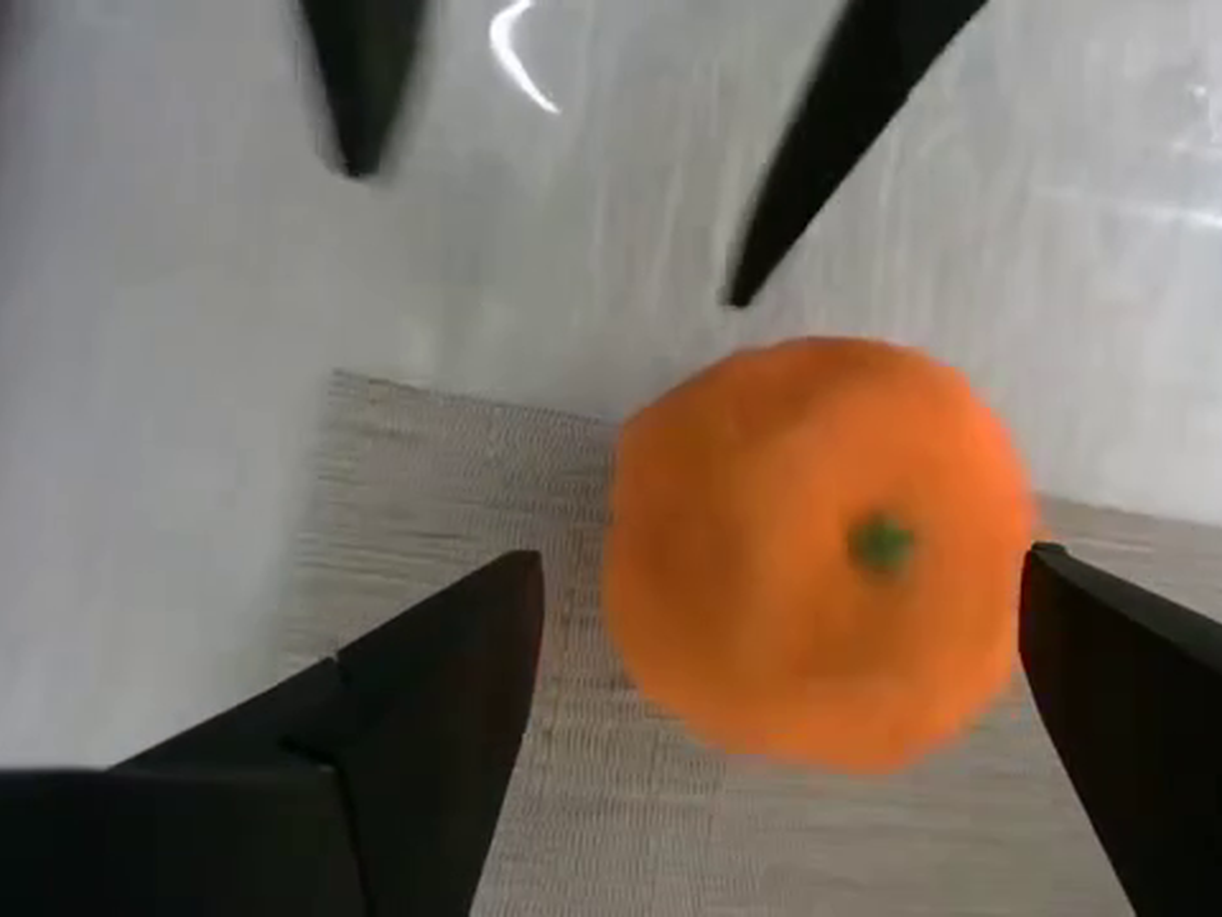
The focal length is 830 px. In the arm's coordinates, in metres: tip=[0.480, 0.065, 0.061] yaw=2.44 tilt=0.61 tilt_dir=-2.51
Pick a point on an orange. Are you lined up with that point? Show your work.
Orange: pixel (815, 546)
Where the gripper would land if it went straight down: (783, 600)
Error right in the picture ≈ 0.006 m
Error up in the picture ≈ 0.007 m
Picture right, in the arm's axes = (cos(yaw), sin(yaw)) = (cos(2.44), sin(2.44)) = (-0.764, 0.645)
Picture up, in the arm's axes = (-sin(yaw), cos(yaw)) = (-0.645, -0.764)
Move = error right × picture right + error up × picture up = 0.006 × (-0.764, 0.645) + 0.007 × (-0.645, -0.764) = (-0.009, -0.001) m
Goal = tip + move = (0.480, 0.065) + (-0.009, -0.001) = (0.471, 0.064) m
Distance to move = √((-0.009)² + (-0.001)²) = 0.009 m
Lined up (within 0.02 m)? 0.009 < 0.02, so yes
